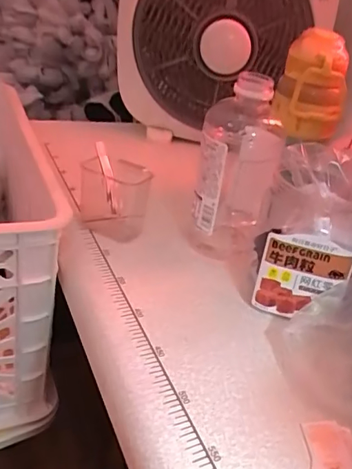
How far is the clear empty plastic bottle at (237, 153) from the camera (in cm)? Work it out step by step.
Edge pixels: (248, 71), (222, 258)
Real size ~ 20.2 cm
Size in pixels = sqrt((248 - 222)**2 + (258 - 71)**2) = 189 px
Focal length ~ 470 px
Distance from the camera = focal length * real size / size in pixels = 470 * 20.2 / 189 = 50.2 cm
